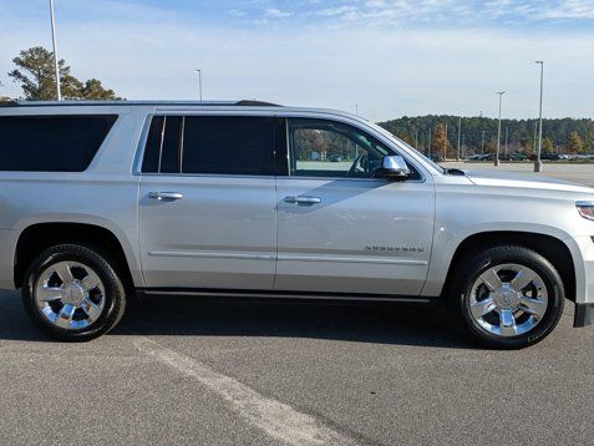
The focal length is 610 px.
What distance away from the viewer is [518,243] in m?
4.94

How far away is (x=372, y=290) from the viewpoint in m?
4.93

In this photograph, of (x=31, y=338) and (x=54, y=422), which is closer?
(x=54, y=422)

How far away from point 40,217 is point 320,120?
243 centimetres

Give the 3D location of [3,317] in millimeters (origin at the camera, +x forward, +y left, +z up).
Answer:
(5738, 2833, -906)

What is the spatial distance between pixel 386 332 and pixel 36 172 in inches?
128

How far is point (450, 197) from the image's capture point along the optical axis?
4.81 m

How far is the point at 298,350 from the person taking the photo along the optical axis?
4780 millimetres

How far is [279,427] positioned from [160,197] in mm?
2196

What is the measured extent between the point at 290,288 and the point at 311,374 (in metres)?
0.88

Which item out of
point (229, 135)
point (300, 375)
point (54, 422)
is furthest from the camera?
point (229, 135)

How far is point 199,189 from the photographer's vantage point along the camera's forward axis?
485 cm

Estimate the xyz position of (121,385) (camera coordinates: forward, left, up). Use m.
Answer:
(4.04, 1.19, -1.10)

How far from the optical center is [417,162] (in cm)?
492

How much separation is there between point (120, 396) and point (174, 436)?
2.34ft

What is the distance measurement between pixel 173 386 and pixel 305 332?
61.6 inches

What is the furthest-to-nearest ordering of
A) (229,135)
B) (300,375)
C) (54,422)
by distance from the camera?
(229,135) > (300,375) > (54,422)

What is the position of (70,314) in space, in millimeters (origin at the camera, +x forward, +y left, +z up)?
(4980, 1889, -763)

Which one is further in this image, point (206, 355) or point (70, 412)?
point (206, 355)

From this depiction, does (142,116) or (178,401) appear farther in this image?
(142,116)

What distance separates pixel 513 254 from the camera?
4812 millimetres

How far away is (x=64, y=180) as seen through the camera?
4930 mm

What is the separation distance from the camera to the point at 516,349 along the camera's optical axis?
16.0 feet
